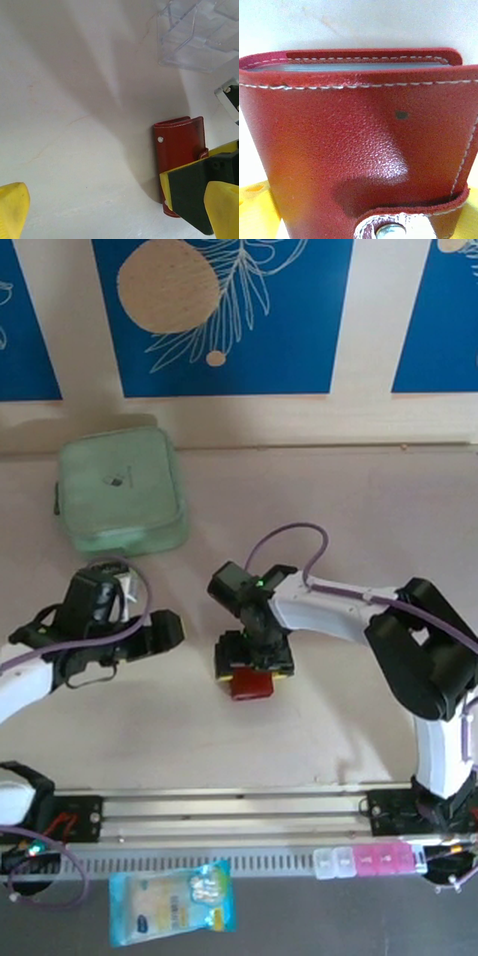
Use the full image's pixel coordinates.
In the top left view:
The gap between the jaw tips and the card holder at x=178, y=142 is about 13.8 centimetres.
